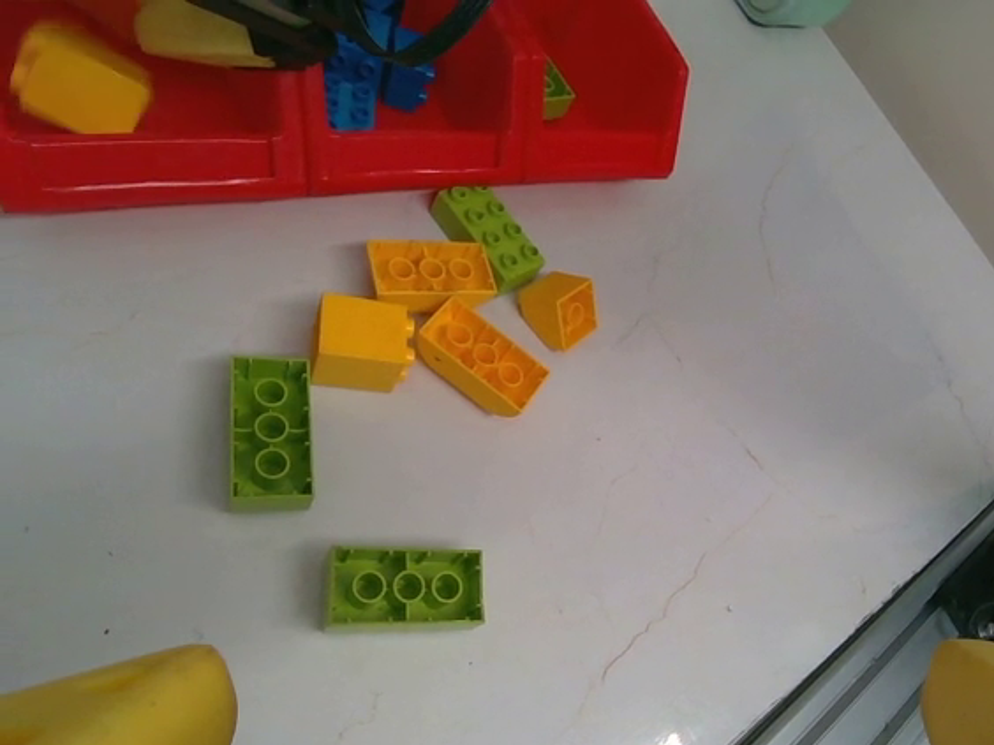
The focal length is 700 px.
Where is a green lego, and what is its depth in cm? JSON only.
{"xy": [467, 212], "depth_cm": 37.7}
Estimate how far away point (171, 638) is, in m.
0.26
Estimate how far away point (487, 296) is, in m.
0.36
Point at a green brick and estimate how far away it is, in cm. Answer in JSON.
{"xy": [272, 457], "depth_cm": 28.4}
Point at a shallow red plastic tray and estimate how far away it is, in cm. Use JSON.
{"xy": [217, 136], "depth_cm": 30.0}
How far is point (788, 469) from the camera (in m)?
0.44
